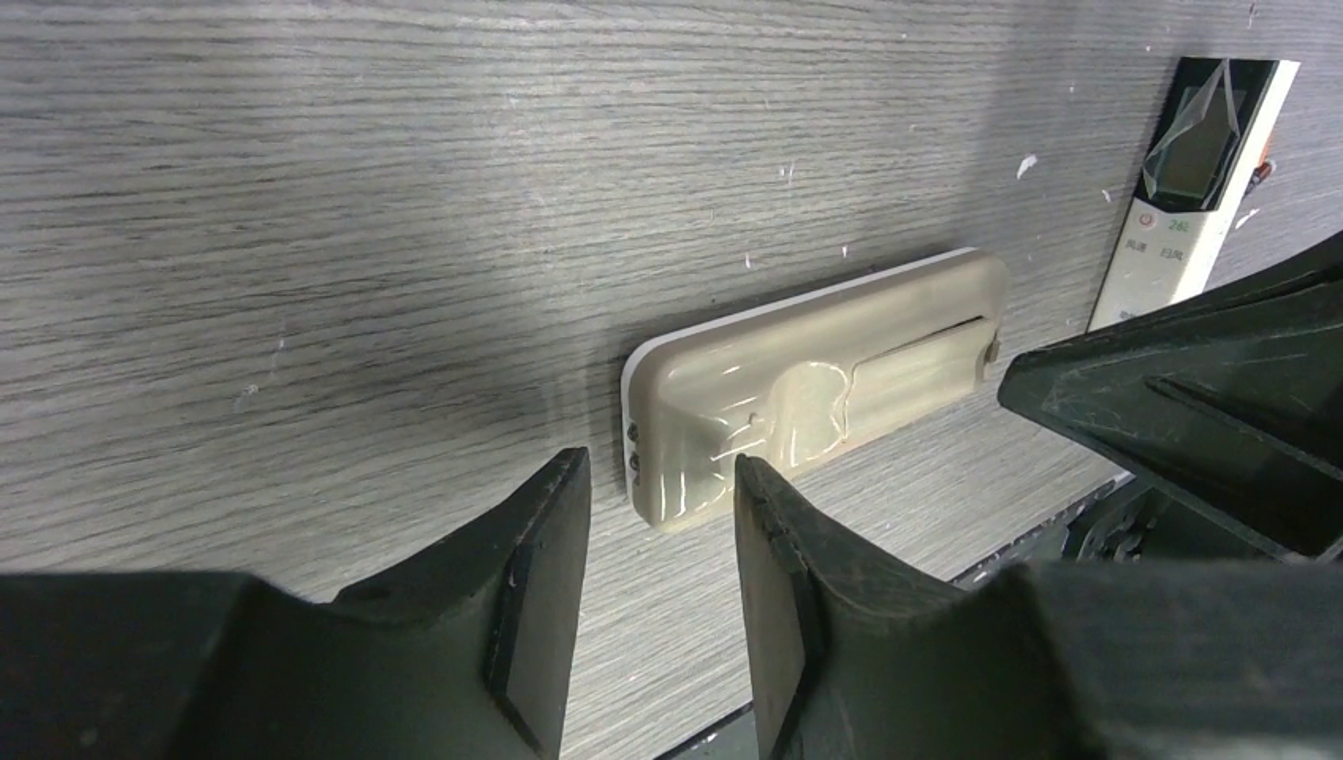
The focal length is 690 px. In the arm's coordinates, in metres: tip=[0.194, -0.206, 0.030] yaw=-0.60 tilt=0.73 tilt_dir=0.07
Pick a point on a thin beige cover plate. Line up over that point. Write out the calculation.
Thin beige cover plate: pixel (791, 380)
Where the gripper would land: (647, 458)
Offset right in the picture ≈ 0.037 m
Offset up in the picture ≈ 0.012 m
Picture right, in the arm's axes = (cos(yaw), sin(yaw)) = (cos(-0.60), sin(-0.60)) = (0.825, -0.565)
Picture up, in the arm's axes = (-sin(yaw), cos(yaw)) = (0.565, 0.825)
Move = offset right × picture right + offset up × picture up = 0.037 × (0.825, -0.565) + 0.012 × (0.565, 0.825) = (0.037, -0.011) m
Goal = tip + move = (0.194, -0.206) + (0.037, -0.011) = (0.231, -0.217) m
Length of the move = √(0.037² + (-0.011)²) = 0.039 m
Lined up before the move (within 0.02 m)? 0.039 ≥ 0.02, so no
